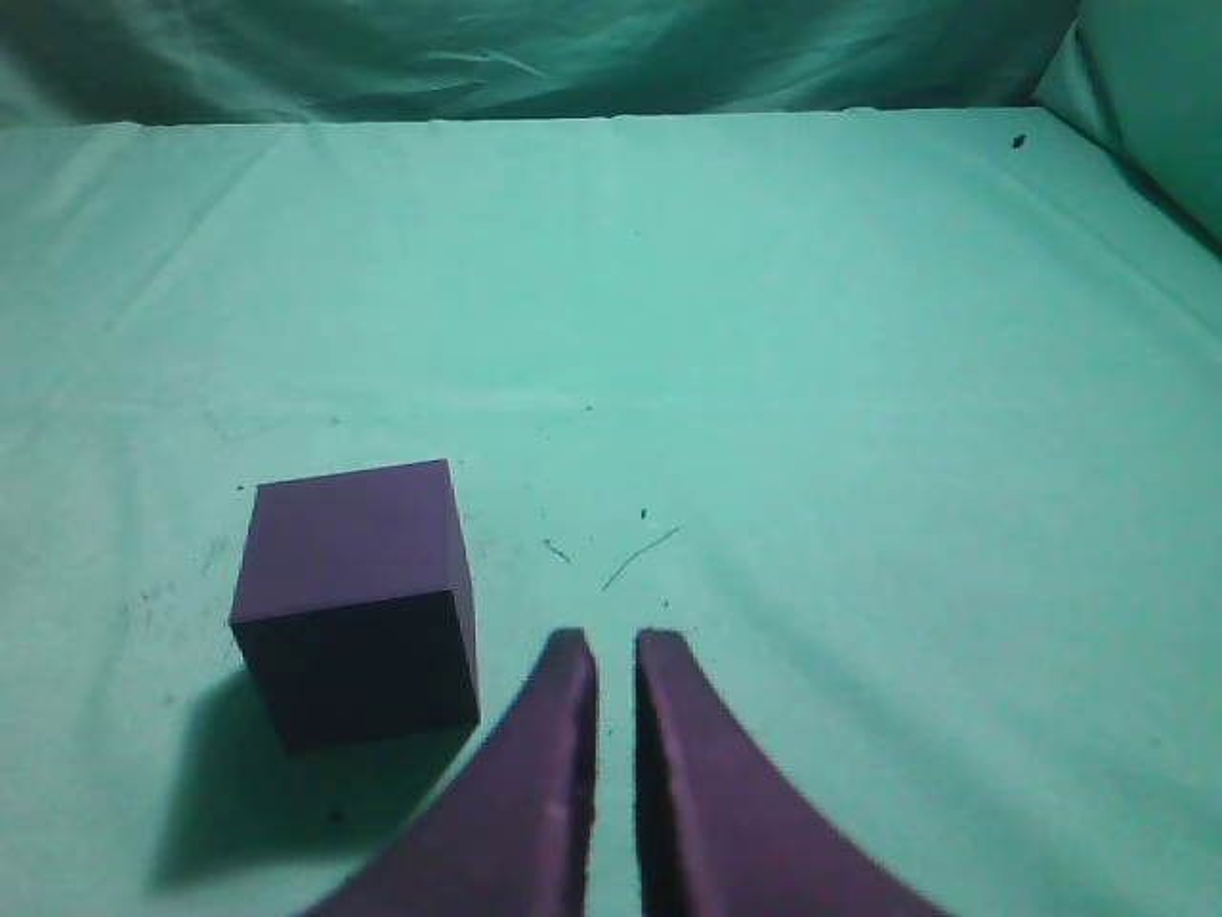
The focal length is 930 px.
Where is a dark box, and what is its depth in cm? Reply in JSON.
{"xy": [354, 616], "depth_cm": 23.6}
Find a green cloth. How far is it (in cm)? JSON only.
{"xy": [892, 354], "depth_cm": 41.0}
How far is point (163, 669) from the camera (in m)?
0.292
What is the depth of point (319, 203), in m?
0.567
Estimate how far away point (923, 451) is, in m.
0.357
